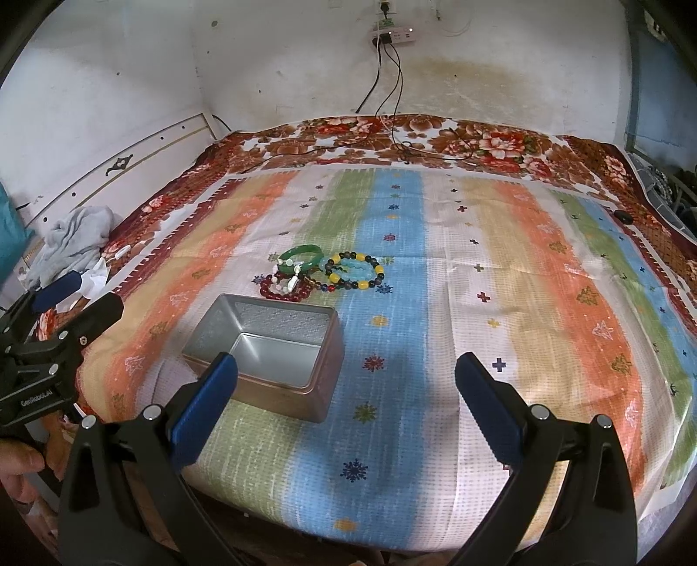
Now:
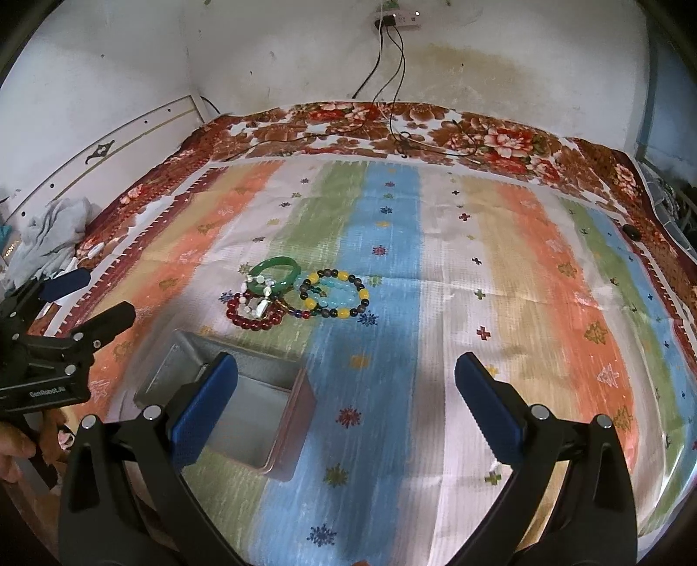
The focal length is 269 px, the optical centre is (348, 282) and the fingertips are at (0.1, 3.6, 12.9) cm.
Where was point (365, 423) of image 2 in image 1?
[388, 368]
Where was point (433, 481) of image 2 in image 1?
[452, 411]
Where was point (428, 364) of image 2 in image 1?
[437, 321]
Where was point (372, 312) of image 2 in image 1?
[387, 284]
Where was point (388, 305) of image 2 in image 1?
[400, 278]
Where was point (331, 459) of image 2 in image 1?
[360, 398]
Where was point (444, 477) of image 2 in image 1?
[462, 409]
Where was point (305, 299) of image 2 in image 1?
[329, 275]
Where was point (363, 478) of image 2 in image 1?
[390, 413]
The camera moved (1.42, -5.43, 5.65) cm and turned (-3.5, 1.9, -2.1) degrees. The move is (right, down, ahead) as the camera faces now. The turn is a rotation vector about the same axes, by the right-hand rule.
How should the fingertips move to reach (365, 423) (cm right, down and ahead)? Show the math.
In image 1: (388, 368)
Lens distortion: too large to triangulate
Depth by eye ≈ 22.0 cm
Right of the camera ≈ 1.5 cm
Down from the camera ≈ 12.9 cm
Offset = (right, down, depth) - fingertips = (1.5, 12.9, 22.0) - (0.1, 3.6, 12.9) = (1.4, 9.3, 9.1) cm
Would closing now pinch that exact spot? no
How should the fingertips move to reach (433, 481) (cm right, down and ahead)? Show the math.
In image 1: (452, 411)
Lens distortion: too large to triangulate
Depth by eye ≈ 17.0 cm
Right of the camera ≈ 7.1 cm
Down from the camera ≈ 16.7 cm
Offset = (right, down, depth) - fingertips = (7.1, 16.7, 17.0) - (0.1, 3.6, 12.9) = (7.0, 13.1, 4.1) cm
Would closing now pinch that exact spot? no
